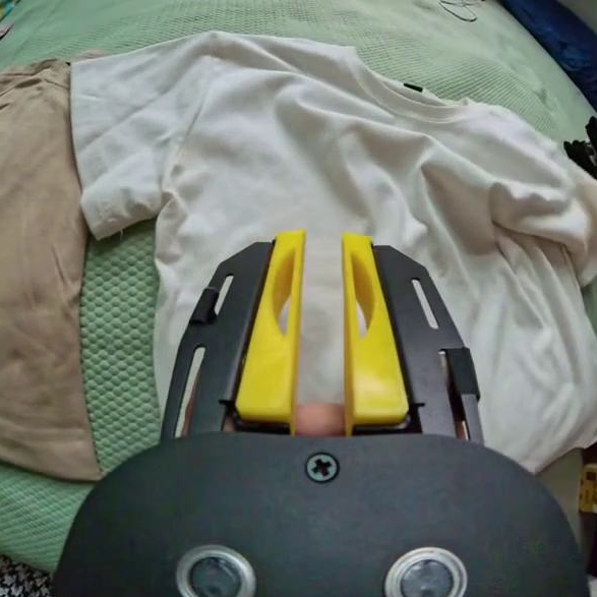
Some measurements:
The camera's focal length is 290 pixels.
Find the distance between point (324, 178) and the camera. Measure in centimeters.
I'd estimate 27.3 centimeters.
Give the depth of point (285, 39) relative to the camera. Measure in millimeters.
Depth: 308 millimeters.
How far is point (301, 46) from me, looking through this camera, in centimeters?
The depth is 30.4 centimeters.
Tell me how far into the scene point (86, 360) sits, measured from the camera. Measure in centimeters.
20.9 centimeters.
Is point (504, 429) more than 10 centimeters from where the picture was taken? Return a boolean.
True
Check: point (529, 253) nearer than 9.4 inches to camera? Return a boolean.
False
